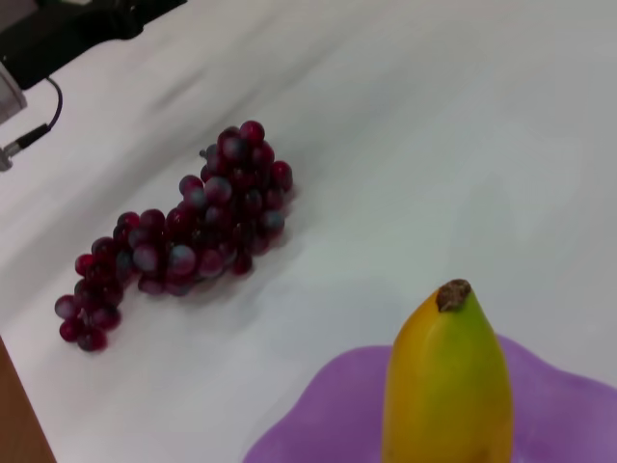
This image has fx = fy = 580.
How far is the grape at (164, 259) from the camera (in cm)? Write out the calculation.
Physical span ≈ 20.9 cm
Edges: (66, 341), (283, 162)
Apparent span = √((283 - 66)² + (341 - 162)²) = 281 px
Distance = focal length · physical span / apparent span = 580 · 20.9 / 281 = 43.1 cm
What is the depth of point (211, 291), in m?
0.439
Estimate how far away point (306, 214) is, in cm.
45.7
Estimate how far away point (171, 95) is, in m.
0.605
